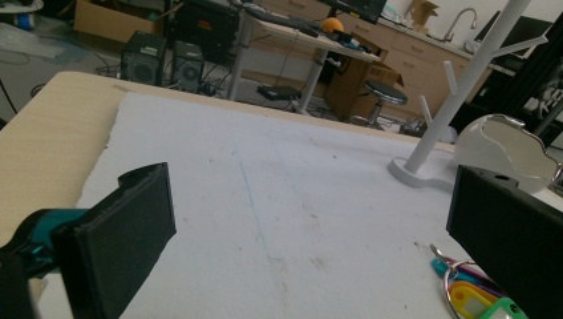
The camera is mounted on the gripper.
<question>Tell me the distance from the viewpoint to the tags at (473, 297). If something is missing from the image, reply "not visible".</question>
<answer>23.6 centimeters</answer>
